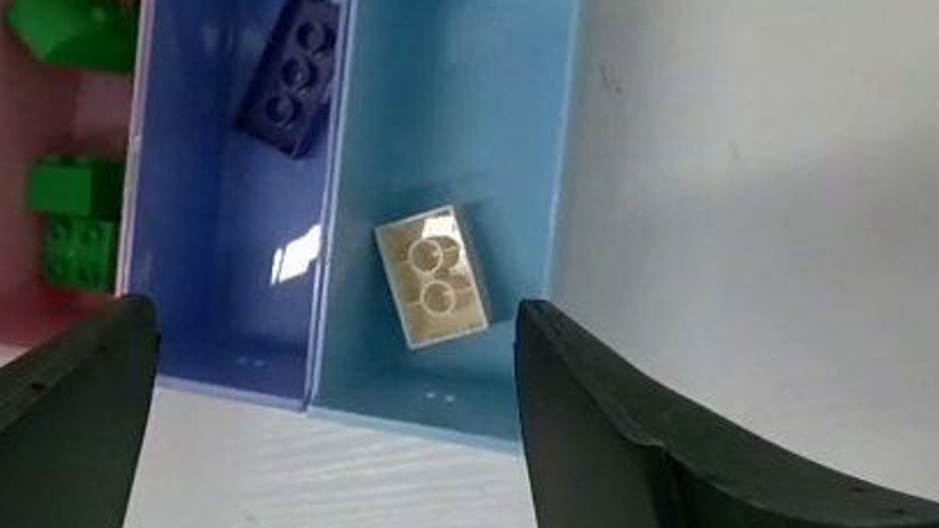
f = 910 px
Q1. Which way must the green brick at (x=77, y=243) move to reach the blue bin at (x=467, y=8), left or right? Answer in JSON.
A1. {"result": "right"}

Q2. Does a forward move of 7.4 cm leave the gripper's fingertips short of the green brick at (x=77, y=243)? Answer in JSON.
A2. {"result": true}

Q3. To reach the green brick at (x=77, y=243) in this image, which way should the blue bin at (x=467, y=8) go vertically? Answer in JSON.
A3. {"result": "down"}

